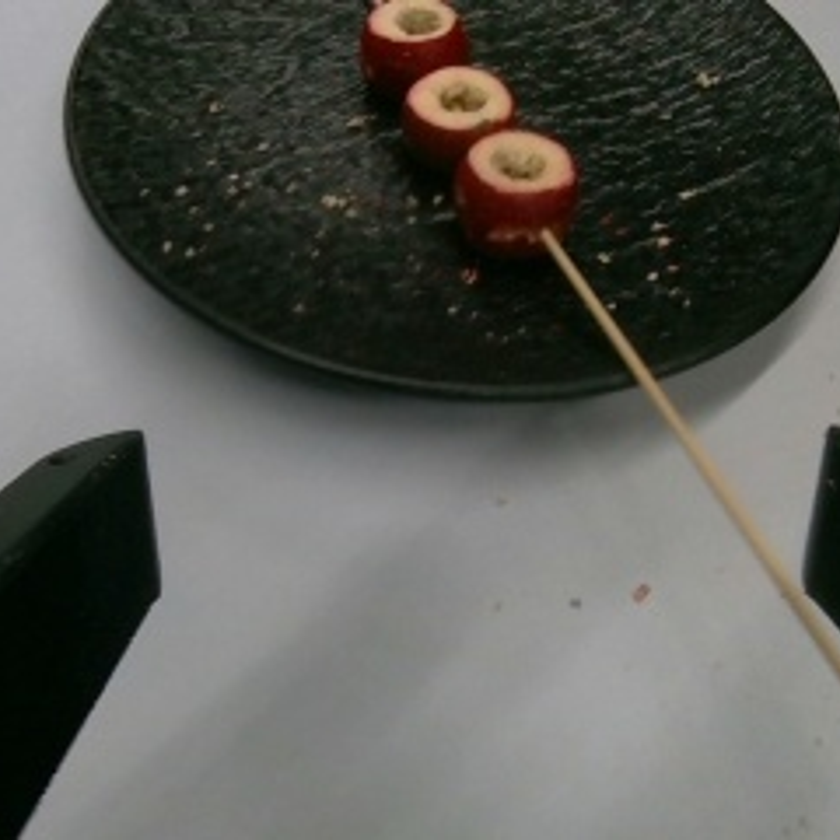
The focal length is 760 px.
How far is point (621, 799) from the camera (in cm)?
13.8
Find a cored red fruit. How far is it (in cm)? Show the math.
Position in the image: (519, 169)
Edges: (516, 131), (516, 257)
Span in the image = 257 - 131 = 126 px
Physical span ~ 3.2 cm
Distance = focal length * physical span / span in the image = 760 * 3.2 / 126 = 19.3 cm
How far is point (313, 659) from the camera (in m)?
0.15
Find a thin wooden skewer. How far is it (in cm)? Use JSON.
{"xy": [652, 390], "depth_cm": 15.8}
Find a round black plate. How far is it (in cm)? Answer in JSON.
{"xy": [264, 201], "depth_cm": 19.2}
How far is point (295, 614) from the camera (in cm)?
15.3
